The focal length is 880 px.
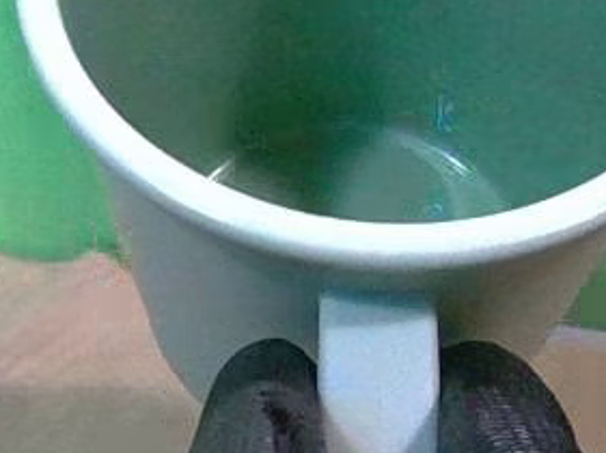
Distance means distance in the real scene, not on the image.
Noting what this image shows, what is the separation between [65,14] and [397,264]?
0.159 ft

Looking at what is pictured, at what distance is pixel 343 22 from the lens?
0.16 meters

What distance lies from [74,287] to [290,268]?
27.5cm

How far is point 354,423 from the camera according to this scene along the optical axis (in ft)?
0.26

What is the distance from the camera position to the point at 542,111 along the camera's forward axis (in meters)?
0.15

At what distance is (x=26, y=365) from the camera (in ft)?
0.98

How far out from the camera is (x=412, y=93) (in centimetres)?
16.9

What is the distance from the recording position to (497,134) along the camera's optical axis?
16.0 centimetres

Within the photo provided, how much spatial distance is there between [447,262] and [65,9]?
2.06 inches

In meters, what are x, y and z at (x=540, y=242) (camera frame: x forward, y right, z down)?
(0.077, 0.021, 0.002)

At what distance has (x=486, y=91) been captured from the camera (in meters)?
0.16

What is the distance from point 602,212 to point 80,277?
0.951 feet

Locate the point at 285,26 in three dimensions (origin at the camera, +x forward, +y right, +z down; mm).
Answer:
(159, -3, -35)

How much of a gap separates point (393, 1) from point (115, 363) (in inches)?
7.21

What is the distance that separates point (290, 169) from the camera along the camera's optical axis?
6.86 inches

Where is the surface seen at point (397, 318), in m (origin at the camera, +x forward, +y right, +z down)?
(0.082, 0.009, 0.009)

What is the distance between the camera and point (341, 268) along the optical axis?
3.04 inches
